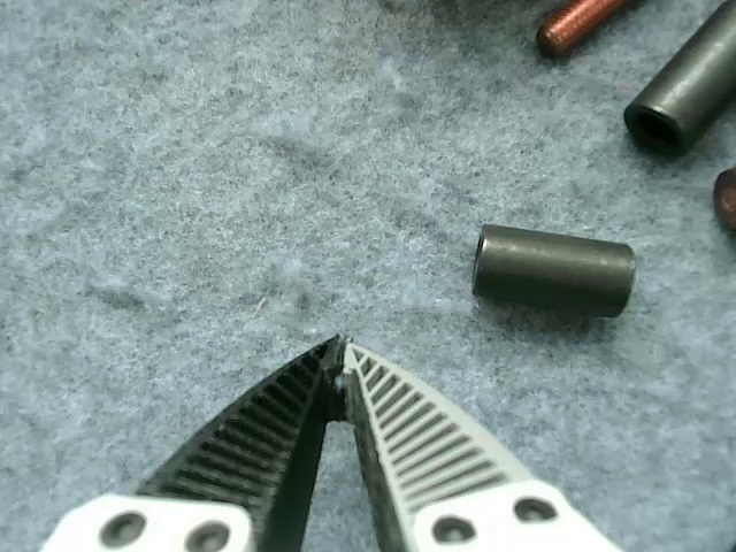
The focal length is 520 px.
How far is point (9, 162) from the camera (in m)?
0.160
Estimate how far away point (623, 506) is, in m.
0.126
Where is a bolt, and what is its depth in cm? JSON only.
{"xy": [725, 192], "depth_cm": 12.3}
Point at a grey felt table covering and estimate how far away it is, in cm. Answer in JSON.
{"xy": [244, 181], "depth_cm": 14.8}
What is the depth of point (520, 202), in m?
0.136
